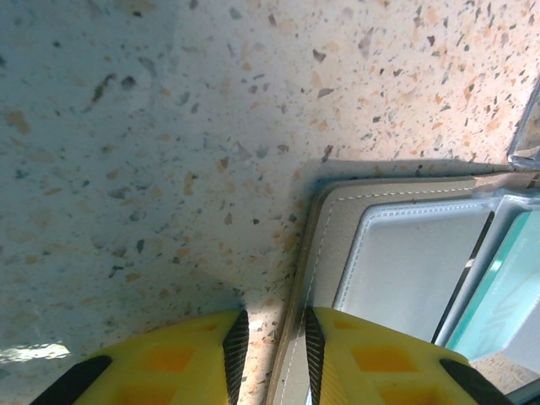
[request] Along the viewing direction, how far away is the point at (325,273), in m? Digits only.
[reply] 0.088
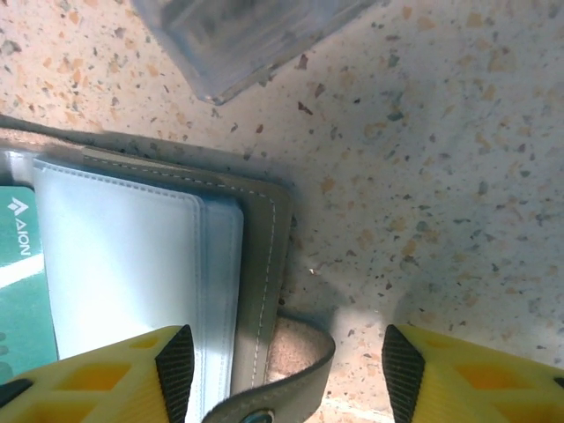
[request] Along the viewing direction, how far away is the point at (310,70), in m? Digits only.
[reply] 0.079
